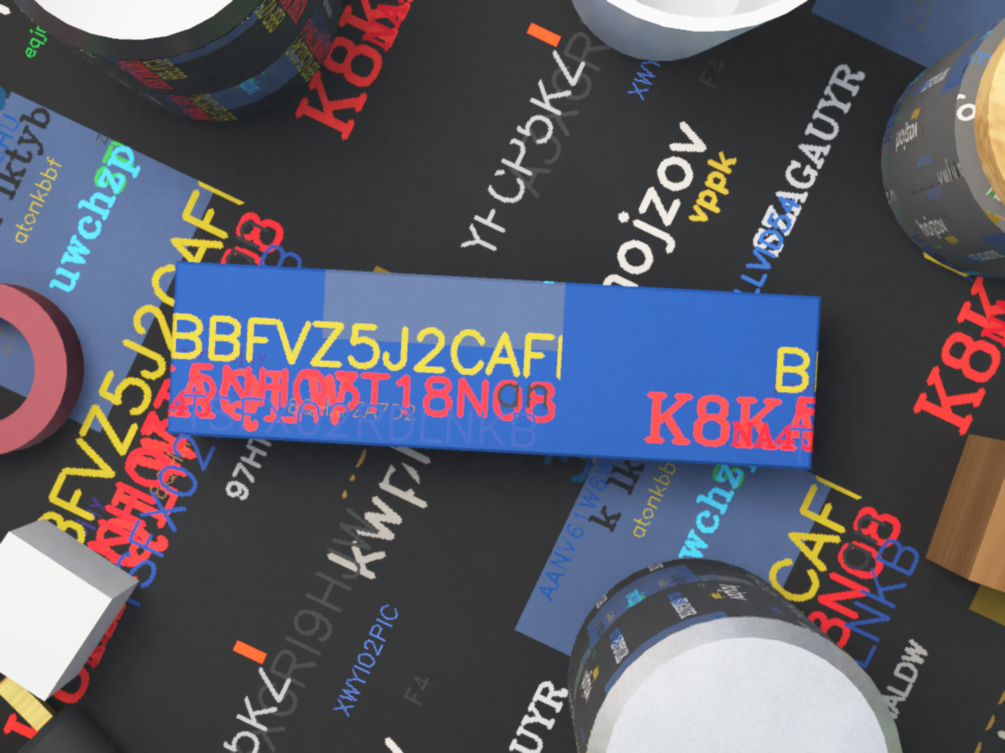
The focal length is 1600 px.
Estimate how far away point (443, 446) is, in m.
0.437
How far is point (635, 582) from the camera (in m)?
0.456
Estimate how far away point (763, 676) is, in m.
0.367
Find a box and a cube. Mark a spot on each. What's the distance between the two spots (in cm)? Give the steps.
Box: pixel (494, 365), depth ~ 43.7 cm
Cube: pixel (54, 605), depth ~ 44.3 cm
Difference across the image ~ 13.9 cm
Depth difference = 44.3 - 43.7 = 0.6 cm
Distance = sqrt(difference across the image**2 + depth difference**2) = sqrt(13.9**2 + 0.6**2) = 13.9 cm
